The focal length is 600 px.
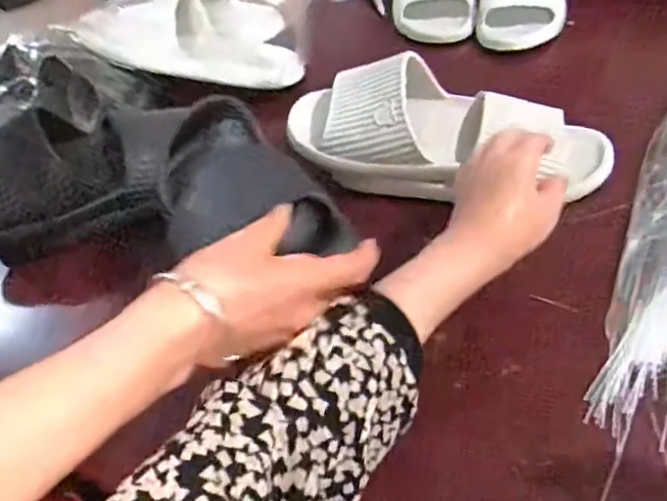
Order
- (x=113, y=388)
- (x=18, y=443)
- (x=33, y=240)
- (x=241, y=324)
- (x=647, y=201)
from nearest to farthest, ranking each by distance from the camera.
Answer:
(x=18, y=443), (x=113, y=388), (x=241, y=324), (x=647, y=201), (x=33, y=240)

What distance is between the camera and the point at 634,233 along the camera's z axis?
19.97 inches

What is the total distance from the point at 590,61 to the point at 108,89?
22.64 inches

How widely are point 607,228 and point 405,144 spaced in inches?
7.78

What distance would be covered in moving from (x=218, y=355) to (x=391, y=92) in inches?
13.01

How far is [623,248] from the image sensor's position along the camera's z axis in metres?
0.503

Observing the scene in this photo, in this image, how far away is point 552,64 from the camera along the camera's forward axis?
72.3 centimetres

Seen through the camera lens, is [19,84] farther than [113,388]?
Yes

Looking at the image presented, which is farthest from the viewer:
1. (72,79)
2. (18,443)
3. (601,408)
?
(72,79)

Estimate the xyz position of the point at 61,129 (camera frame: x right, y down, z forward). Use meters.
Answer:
(-0.259, -0.116, 0.594)

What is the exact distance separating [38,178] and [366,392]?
41.3cm

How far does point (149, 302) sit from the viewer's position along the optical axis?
30.5cm

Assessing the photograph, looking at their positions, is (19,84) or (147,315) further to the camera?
(19,84)

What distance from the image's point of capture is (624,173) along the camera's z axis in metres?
0.564

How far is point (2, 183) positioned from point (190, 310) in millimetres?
374

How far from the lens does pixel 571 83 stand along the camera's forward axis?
69.0 centimetres

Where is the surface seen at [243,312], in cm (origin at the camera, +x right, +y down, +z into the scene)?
(-4.8, 3.3, 32.5)

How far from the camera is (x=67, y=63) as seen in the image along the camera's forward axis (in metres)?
0.736

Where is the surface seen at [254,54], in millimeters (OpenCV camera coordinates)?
(-98, -246, 768)

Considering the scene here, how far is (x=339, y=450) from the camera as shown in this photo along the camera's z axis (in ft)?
1.076

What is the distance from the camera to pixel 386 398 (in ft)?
1.115

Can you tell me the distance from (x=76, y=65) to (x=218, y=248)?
51.0cm

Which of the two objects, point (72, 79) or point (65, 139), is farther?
point (72, 79)
